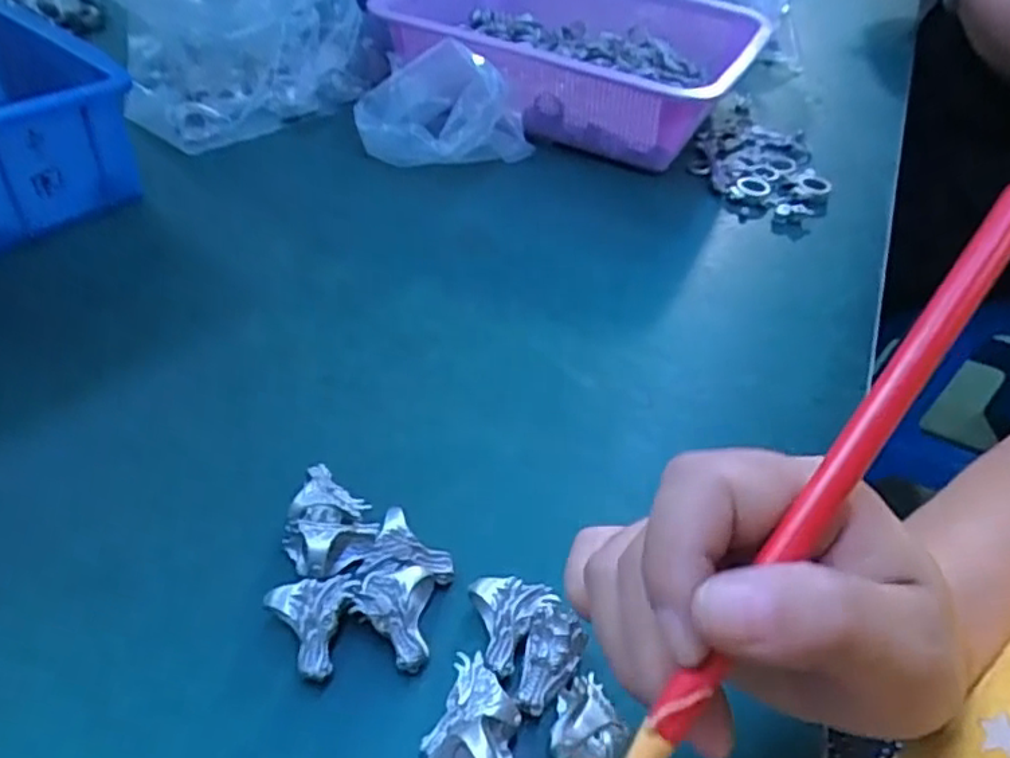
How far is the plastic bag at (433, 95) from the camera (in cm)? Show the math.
Opposite edges: (354, 116), (521, 117)
True size ≈ 12.6 cm
Size in the image = sqrt((521 - 354)^2 + (117 - 116)^2) = 167 px
Focal length ≈ 750 px
Depth = focal length * true size / size in the image = 750 * 12.6 / 167 = 56.6 cm
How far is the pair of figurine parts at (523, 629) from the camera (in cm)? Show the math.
Opposite edges: (531, 583), (532, 717)
True size ≈ 5.2 cm
Size in the image = sqrt((532 - 531)^2 + (717 - 583)^2) = 134 px
Depth = focal length * true size / size in the image = 750 * 5.2 / 134 = 29.1 cm
